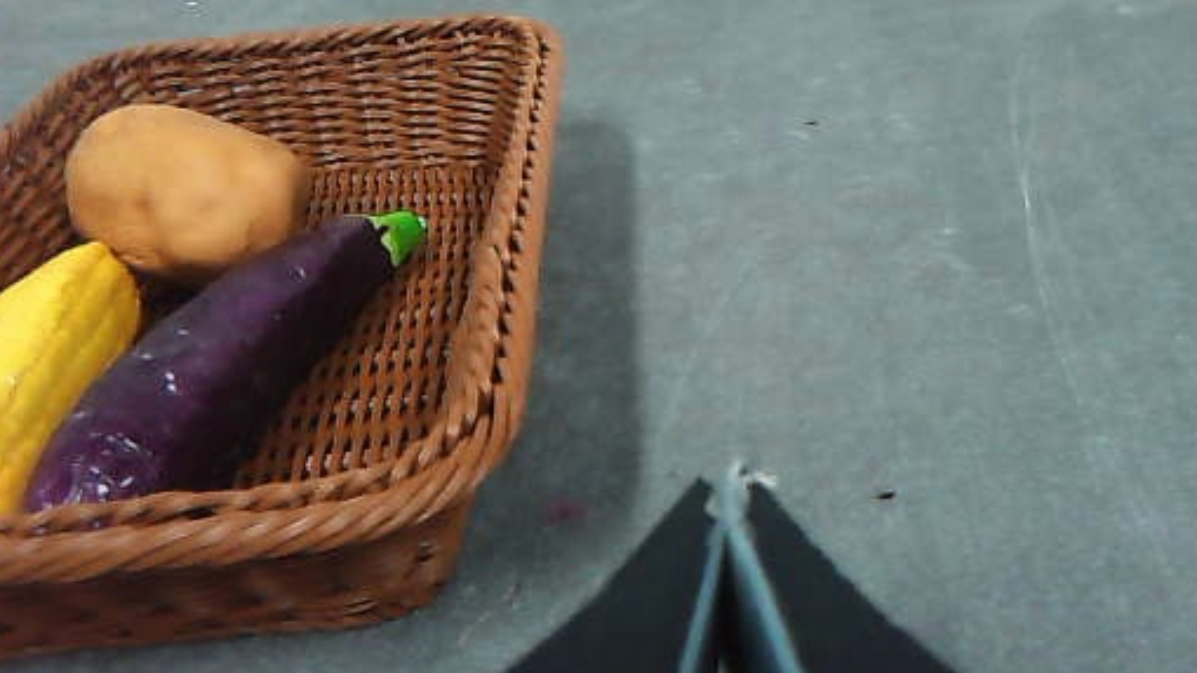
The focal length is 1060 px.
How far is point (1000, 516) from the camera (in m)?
0.286
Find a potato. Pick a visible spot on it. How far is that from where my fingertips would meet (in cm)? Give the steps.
Where the fingertips would meet: pixel (737, 502), depth: about 13.4 cm
Potato: pixel (182, 189), depth: about 33.0 cm
Forward = object depth - fingertip depth = 33.0 - 13.4 = 19.6 cm
Right of the fingertips: about -17.2 cm
Down from the fingertips: about -5.9 cm
Total distance = sqrt(forward^2 + right^2 + down^2) = sqrt(19.6^2 + (-17.2)^2 + (-5.9)^2) = 26.7 cm
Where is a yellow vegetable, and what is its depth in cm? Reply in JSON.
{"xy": [36, 370], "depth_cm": 28.0}
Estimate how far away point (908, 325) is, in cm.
36.0
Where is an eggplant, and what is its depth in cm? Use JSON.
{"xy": [201, 370], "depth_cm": 27.5}
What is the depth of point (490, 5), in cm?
65.6
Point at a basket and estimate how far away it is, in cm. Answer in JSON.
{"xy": [516, 241], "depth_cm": 29.7}
